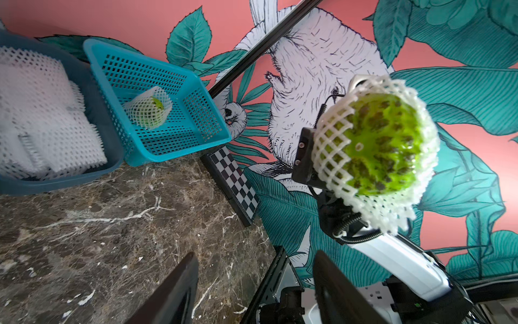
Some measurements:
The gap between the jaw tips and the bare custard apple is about 11 centimetres.
